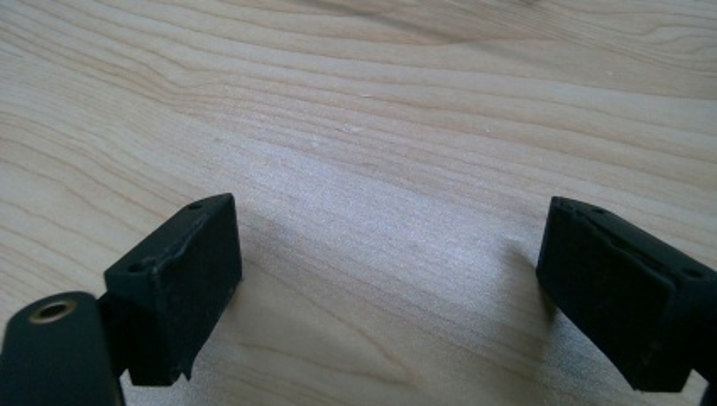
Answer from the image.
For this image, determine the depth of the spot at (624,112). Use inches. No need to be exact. About 5 in
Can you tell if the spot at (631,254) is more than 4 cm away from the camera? Yes
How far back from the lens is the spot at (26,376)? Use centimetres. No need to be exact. About 5 cm
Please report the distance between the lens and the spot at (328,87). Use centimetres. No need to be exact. About 13 cm
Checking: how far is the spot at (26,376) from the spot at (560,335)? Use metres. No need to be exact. About 0.11 m
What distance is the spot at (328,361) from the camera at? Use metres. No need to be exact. About 0.09 m
